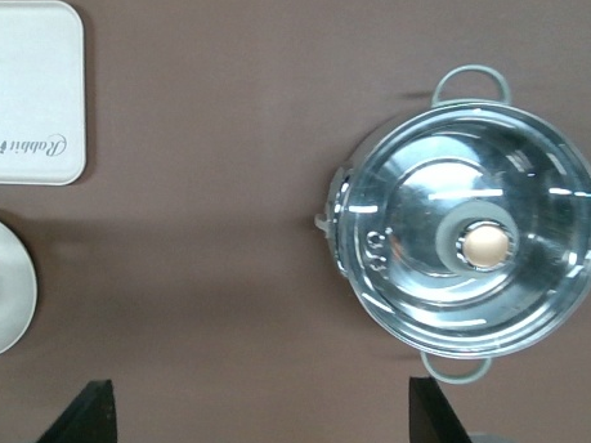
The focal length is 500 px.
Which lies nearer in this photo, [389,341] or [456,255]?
[456,255]

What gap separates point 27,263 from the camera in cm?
63.1

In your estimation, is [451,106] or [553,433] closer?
[451,106]

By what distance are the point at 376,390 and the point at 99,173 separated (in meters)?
0.440

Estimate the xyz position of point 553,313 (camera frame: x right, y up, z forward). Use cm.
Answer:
(24.6, -8.8, 47.5)

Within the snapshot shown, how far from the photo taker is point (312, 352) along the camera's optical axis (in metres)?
0.631

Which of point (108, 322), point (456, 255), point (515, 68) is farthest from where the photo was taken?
point (108, 322)

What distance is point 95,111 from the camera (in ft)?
1.979

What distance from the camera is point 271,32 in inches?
22.61

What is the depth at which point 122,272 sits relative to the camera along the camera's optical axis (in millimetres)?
633

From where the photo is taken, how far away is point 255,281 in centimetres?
62.2

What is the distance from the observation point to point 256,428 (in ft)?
2.141

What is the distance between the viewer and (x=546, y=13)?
1.801 ft

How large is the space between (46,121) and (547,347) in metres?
0.672

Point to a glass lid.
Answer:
(471, 242)

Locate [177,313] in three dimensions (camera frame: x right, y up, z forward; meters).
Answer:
(-0.150, -0.117, 0.636)

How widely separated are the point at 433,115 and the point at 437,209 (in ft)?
0.463

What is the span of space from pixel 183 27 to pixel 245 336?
0.385m
